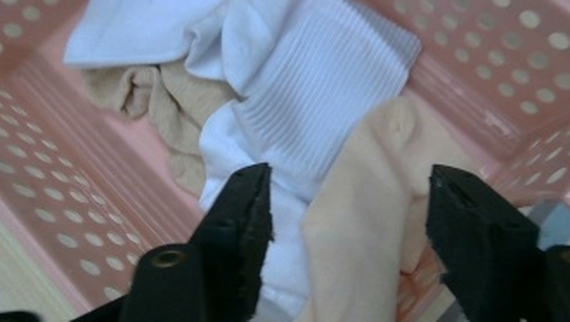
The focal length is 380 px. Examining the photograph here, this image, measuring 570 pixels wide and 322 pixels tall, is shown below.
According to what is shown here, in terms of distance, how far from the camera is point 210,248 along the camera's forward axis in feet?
0.244

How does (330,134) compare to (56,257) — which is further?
(330,134)

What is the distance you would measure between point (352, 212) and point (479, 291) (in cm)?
10.4

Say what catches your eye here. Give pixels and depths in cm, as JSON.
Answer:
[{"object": "beige sock", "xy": [357, 257], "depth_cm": 15.9}, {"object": "ribbed white sock", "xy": [314, 83], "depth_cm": 20.8}]

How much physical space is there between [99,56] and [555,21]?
233mm

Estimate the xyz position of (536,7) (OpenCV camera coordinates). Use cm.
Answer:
(10.2, -6.3, 14.6)

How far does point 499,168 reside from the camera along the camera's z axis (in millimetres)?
203

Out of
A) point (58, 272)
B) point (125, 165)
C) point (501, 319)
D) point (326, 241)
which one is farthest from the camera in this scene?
point (125, 165)

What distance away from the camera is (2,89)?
24.0 cm

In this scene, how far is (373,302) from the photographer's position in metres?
0.143

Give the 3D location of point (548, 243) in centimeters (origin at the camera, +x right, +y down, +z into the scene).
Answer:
(9.0, 2.8, 12.0)

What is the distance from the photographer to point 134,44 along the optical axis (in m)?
0.233

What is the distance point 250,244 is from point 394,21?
19.3 cm

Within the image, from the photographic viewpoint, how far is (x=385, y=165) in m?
0.179

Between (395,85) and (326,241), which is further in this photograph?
(395,85)

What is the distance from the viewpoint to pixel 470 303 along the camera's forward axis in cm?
7.4

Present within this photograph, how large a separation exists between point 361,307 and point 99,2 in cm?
24.1

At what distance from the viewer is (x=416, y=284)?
17.6 centimetres
